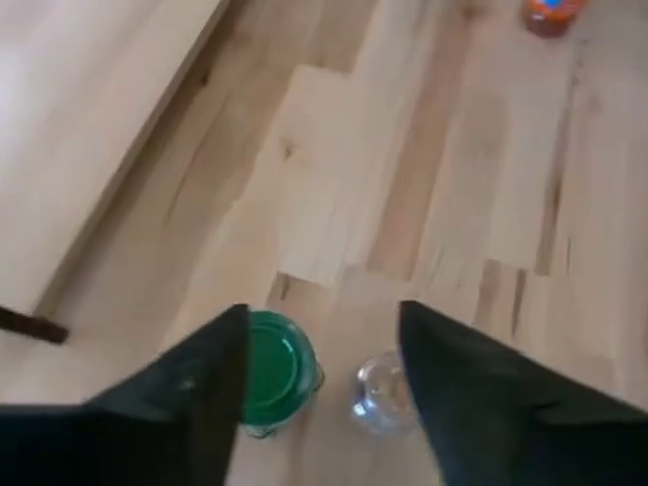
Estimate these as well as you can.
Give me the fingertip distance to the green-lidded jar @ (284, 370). 6.8 centimetres
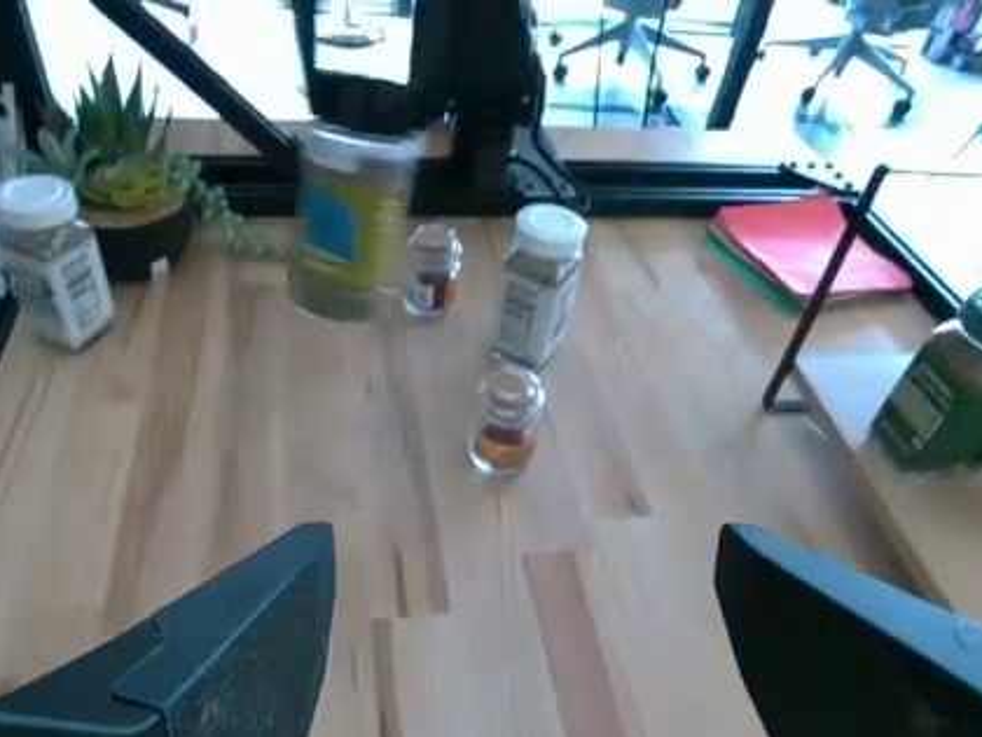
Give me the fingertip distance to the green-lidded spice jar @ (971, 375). 37.5 centimetres
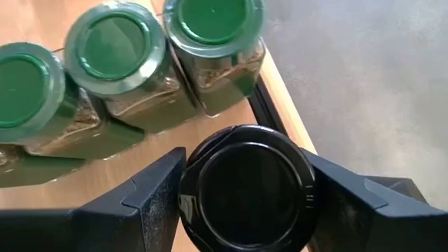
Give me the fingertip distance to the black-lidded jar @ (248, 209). 3.3 centimetres
